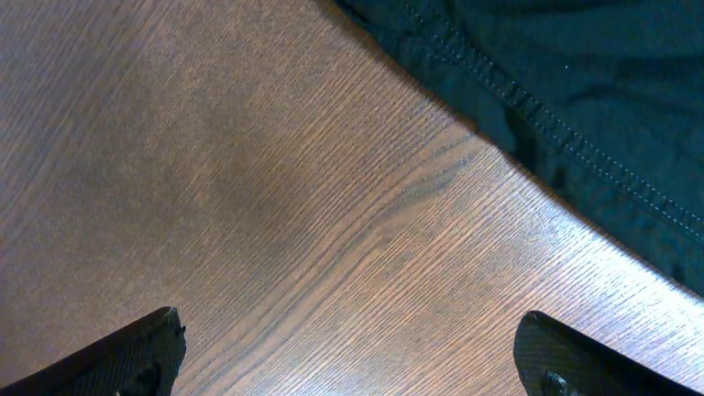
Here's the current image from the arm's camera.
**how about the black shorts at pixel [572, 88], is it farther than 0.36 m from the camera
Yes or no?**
No

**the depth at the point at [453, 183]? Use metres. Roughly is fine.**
Roughly 0.19 m

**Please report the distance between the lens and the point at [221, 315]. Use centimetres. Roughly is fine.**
Roughly 22 cm

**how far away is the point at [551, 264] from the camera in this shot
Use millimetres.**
Roughly 190 mm

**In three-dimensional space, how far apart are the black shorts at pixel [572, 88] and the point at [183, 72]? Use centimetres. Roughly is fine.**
Roughly 20 cm

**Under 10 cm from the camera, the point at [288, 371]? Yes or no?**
No

